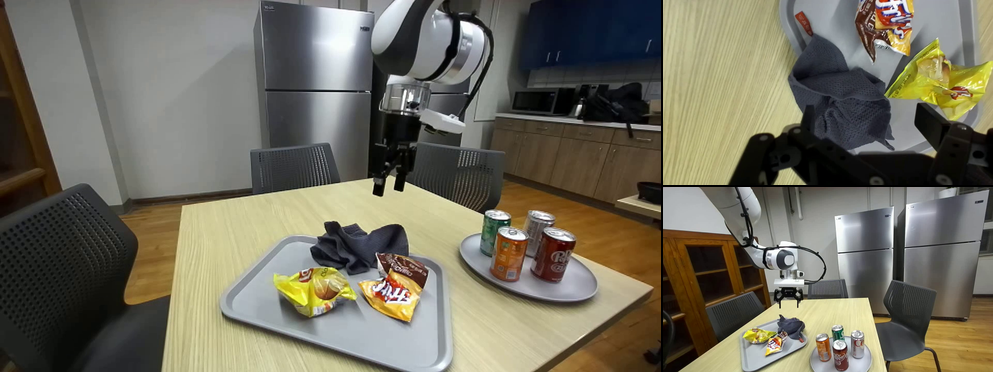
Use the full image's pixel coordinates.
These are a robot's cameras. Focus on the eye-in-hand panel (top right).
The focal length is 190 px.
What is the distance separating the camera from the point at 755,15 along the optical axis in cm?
27.9

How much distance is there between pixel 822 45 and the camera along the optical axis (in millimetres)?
289

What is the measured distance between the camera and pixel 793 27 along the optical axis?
28.1 centimetres

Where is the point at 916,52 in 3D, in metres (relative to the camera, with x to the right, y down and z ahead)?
(0.158, -0.072, 0.343)

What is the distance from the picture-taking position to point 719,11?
0.887 feet

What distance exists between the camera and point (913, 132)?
1.374ft

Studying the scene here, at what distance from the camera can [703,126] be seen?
33.0 centimetres

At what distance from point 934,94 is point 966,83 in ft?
0.17

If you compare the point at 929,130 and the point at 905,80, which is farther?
the point at 905,80

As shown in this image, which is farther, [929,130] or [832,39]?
[832,39]

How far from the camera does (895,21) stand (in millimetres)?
294

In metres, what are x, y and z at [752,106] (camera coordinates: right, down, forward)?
(-0.133, 0.024, 0.330)

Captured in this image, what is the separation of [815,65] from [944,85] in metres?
0.23

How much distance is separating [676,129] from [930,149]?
515 mm

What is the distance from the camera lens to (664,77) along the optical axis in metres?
0.29

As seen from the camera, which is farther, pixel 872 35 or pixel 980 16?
pixel 980 16

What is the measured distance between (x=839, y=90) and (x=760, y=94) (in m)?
0.14
